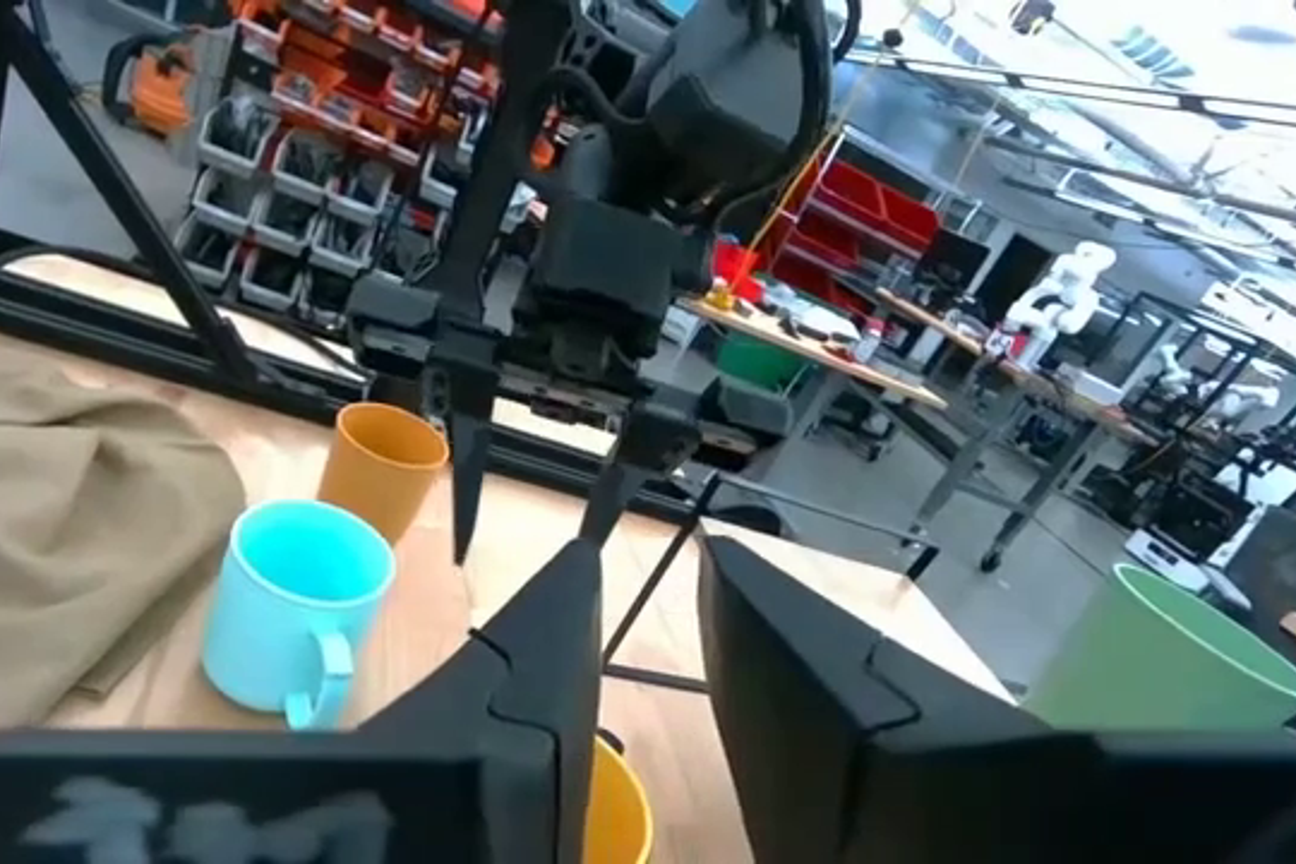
Tap the green cup at (1158, 668) on its left side, camera view. Does the green cup at (1158, 668) end up farther or closer, relative to the handle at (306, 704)? Answer: farther
In pixel coordinates with the origin at the top-left and y increasing downward, which has the smaller y value: the orange cup at (385, 464) or the handle? Answer: the orange cup
If air were blown at the blue mug from the photo's middle outward, which way would the blue mug be pushed, right or left? Answer: left
If a flash went off at the camera, which object would its light reach last, the orange cup at (385, 464) or the green cup at (1158, 668)? Answer: the orange cup
Splitting the picture with one vertical line so the green cup at (1158, 668) and the orange cup at (385, 464) land on different sides, which side gets the orange cup at (385, 464): right or left? Answer: left
Counting pixel columns from the left edge, does the handle come before the middle column? Answer: yes
